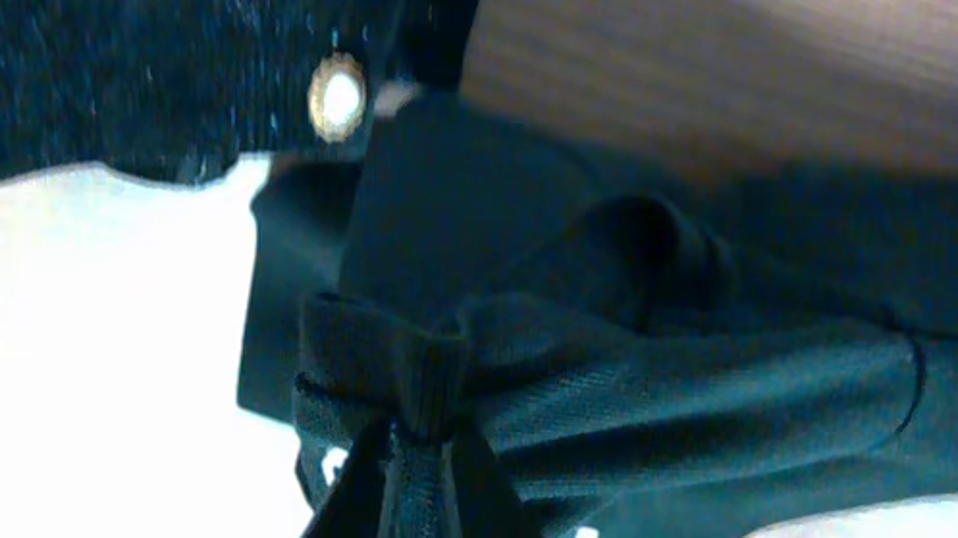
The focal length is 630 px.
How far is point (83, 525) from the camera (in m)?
0.31
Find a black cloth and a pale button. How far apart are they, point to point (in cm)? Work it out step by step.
Black cloth: pixel (89, 18), depth: about 19.2 cm
Pale button: pixel (338, 87), depth: about 18.4 cm
Gap in the image plane: about 8.1 cm
Depth gap = 19.2 - 18.4 = 0.8 cm
Straight-line distance = sqrt(gap in the image plane^2 + depth gap^2) = sqrt(8.1^2 + 0.8^2) = 8.1 cm
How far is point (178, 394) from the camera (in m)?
0.29
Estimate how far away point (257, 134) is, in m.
0.18
